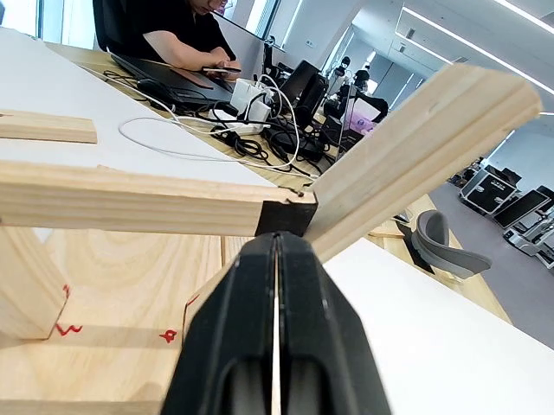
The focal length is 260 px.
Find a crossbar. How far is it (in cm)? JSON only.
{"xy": [131, 201], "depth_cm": 10.2}
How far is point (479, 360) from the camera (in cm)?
36.0
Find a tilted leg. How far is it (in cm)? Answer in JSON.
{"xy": [415, 147], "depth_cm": 9.9}
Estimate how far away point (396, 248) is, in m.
0.562
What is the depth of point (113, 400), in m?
0.158
